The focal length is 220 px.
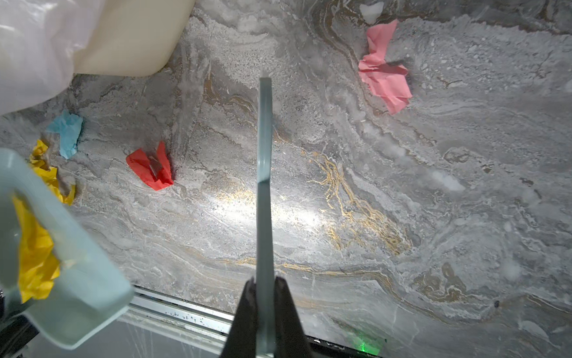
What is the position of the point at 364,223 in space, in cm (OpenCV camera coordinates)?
(9.4, 5.0, 28.1)

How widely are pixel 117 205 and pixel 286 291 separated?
1.332 ft

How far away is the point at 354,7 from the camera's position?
221 mm

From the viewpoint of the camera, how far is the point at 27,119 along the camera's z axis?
35.4 cm

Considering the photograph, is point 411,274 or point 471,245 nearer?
point 471,245

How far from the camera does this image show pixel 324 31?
0.231m

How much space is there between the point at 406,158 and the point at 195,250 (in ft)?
1.057

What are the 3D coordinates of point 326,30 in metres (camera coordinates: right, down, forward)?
(0.042, -0.147, 0.230)

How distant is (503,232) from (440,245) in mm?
56

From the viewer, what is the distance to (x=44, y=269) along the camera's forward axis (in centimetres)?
16.7

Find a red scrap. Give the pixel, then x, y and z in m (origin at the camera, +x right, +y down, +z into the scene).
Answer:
(142,165), at (-0.208, -0.018, 0.296)

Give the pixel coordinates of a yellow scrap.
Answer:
(48, 173)

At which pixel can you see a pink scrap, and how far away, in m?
(384, 74), 0.220 m

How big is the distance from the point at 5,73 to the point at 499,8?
373 millimetres

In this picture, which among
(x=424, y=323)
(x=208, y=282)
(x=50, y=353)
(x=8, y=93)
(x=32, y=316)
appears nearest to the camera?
(x=8, y=93)

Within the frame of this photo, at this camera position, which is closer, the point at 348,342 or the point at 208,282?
the point at 348,342

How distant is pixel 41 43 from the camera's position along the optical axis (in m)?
0.105

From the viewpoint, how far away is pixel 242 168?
293mm

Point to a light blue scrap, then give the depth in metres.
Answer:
(69, 132), 0.318 metres

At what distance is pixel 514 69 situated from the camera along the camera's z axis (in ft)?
0.698

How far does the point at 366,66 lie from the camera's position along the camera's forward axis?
0.227m
